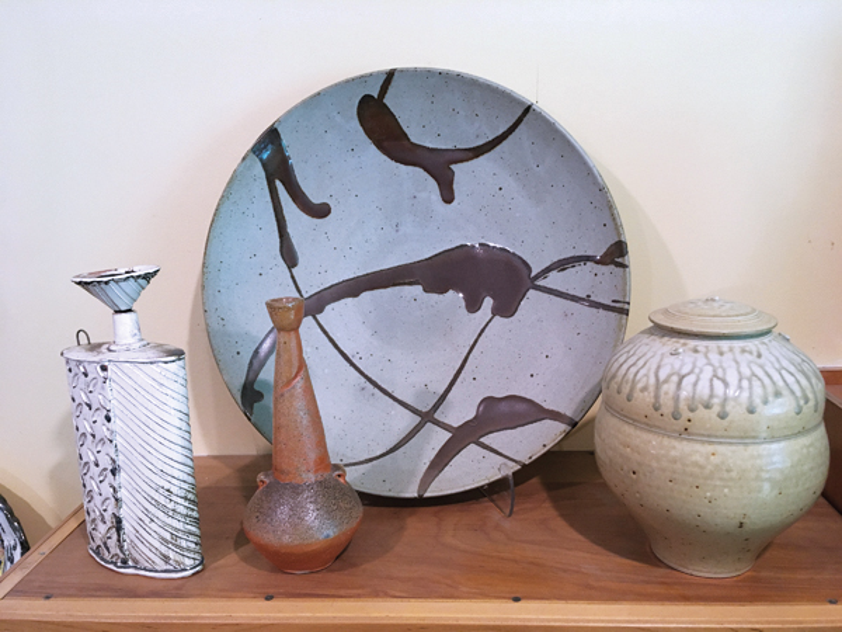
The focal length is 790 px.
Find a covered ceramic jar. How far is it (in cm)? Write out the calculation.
Position in the image: (713, 433)
Edges: (705, 301), (722, 576)
Size in the image = √((722 − 705)² + (576 − 301)²) = 276 px
True size ≈ 21.7 cm
Depth = focal length × true size / size in the image = 790 × 21.7 / 276 = 62.1 cm
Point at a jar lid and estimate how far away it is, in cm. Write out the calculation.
Position in the image: (713, 318)
Edges: (650, 315), (776, 320)
Size in the image = √((776 − 650)² + (320 − 315)²) = 126 px
True size ≈ 10.3 cm
Depth = focal length × true size / size in the image = 790 × 10.3 / 126 = 64.6 cm
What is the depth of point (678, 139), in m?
0.85
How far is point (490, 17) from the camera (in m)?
0.83
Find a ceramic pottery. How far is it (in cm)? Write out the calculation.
Position in the image: (421, 274)
Edges: (274, 122), (569, 430)
Size in the image = √((569 − 274)² + (430 − 122)²) = 426 px
True size ≈ 42.8 cm
Depth = focal length × true size / size in the image = 790 × 42.8 / 426 = 79.4 cm
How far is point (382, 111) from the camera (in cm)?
78.1
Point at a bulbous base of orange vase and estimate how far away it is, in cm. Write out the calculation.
Position in the image: (302, 521)
Edges: (243, 530), (361, 511)
Size in the image = √((361 − 243)² + (530 − 511)²) = 120 px
True size ≈ 10.0 cm
Depth = focal length × true size / size in the image = 790 × 10.0 / 120 = 65.8 cm
